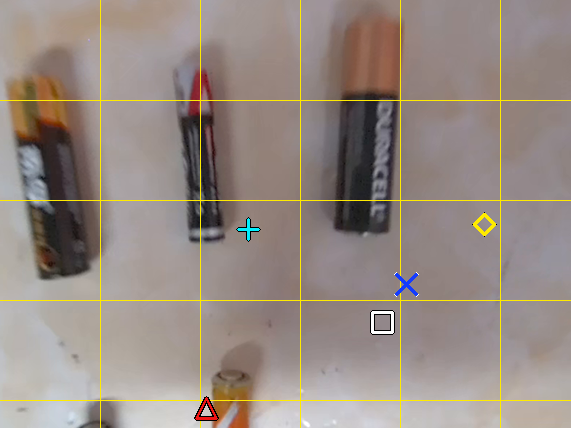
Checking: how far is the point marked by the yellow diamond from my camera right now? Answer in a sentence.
From the look of it, the point marked by the yellow diamond is 14.0 centimeters from the camera.
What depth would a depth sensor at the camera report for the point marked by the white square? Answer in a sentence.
Measured from the camera, the point marked by the white square is 13.9 centimeters away.
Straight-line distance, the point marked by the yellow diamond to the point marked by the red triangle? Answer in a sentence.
In the real scene, the point marked by the yellow diamond and the point marked by the red triangle are separated by 9.0 centimeters, point to point.
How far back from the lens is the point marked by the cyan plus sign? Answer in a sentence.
The depth of the point marked by the cyan plus sign is 13.6 centimeters.
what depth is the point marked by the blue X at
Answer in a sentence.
The camera sees the point marked by the blue X at a depth of 13.9 centimeters.
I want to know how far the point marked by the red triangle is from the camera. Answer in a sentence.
The estimated depth of the point marked by the red triangle from the camera is 13.7 centimeters.
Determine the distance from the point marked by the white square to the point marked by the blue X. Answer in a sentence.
The actual distance between the point marked by the white square and the point marked by the blue X is close to 1.2 centimeters.
